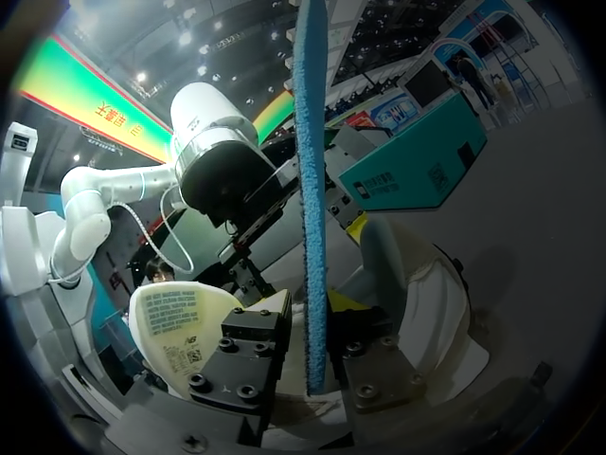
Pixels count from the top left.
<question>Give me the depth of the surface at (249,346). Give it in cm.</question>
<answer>About 6.3 cm.</answer>
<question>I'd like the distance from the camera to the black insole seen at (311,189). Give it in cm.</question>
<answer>About 7.0 cm.</answer>
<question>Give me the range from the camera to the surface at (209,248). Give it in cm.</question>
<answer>About 240.8 cm.</answer>
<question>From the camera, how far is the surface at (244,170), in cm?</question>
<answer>About 14.7 cm.</answer>
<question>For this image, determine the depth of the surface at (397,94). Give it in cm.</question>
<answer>About 612.5 cm.</answer>
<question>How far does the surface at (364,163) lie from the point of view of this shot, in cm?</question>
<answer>About 43.6 cm.</answer>
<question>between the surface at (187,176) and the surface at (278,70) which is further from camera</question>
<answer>The surface at (278,70).</answer>
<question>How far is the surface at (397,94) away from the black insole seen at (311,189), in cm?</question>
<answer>About 845.5 cm.</answer>
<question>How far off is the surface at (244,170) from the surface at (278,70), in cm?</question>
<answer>About 702.2 cm.</answer>
